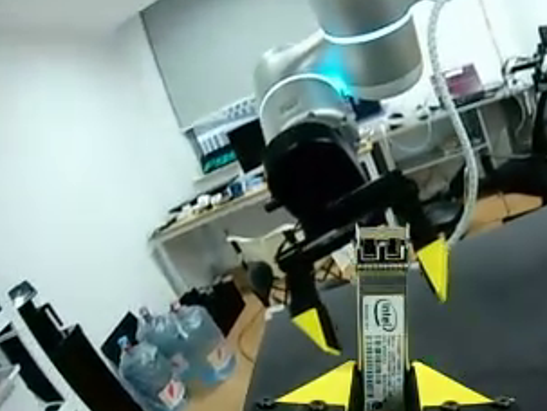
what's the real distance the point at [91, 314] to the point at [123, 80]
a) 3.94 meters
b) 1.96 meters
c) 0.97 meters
b
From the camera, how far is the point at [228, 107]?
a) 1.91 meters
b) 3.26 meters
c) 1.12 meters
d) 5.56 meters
b
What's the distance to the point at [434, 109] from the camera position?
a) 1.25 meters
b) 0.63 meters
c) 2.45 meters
c
